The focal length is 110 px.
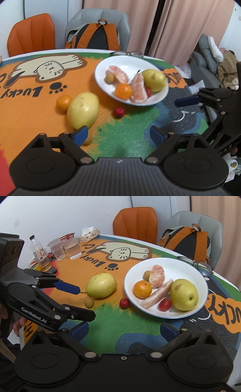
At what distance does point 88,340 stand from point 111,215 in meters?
1.178

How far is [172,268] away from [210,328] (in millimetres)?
196

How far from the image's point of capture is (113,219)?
0.990 meters

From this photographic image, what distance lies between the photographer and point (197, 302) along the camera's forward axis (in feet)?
0.597

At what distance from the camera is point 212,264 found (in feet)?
1.556

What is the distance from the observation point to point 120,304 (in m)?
0.253

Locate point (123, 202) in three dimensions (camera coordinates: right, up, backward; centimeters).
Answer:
(-0.8, 101.2, -92.2)

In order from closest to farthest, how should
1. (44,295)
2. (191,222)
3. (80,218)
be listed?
1. (44,295)
2. (191,222)
3. (80,218)

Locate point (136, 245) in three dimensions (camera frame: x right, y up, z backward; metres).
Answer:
(0.060, 0.241, -0.499)

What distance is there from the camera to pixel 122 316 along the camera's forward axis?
24.7 centimetres

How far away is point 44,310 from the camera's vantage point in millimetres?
98

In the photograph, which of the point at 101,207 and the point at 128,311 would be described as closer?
the point at 128,311

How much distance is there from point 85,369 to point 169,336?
3.53 inches

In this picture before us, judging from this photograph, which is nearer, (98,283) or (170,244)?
(98,283)

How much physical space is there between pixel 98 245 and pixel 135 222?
26.52 inches

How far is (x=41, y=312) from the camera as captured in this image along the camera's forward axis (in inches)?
3.50

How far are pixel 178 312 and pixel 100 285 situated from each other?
18.2cm

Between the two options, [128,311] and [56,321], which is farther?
[128,311]

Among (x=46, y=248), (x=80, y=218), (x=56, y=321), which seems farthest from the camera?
(x=80, y=218)

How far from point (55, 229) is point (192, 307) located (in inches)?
40.66

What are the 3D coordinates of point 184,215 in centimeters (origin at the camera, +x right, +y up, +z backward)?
(43.7, 57.3, -56.6)

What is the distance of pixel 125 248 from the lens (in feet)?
1.590

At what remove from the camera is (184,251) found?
1.740 feet
